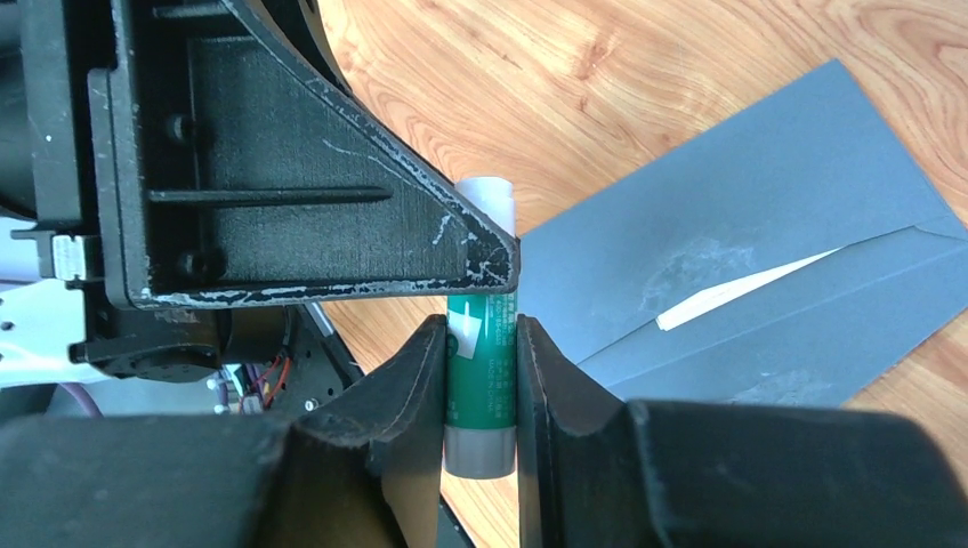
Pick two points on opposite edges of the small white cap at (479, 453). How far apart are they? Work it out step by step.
Physical size ≈ 1.2 cm
Edges: (479, 479), (480, 429)
Apparent size = √((480 − 479)² + (479 − 429)²) = 50 px
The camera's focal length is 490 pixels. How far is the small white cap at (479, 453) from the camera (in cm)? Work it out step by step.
Depth = focal length × physical size / apparent size = 490 × 1.2 / 50 = 11.8 cm
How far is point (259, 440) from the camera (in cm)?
3.5
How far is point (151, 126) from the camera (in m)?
0.102
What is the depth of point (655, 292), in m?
0.282
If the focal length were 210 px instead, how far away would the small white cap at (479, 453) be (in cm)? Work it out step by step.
Depth = focal length × physical size / apparent size = 210 × 1.2 / 50 = 5.0 cm
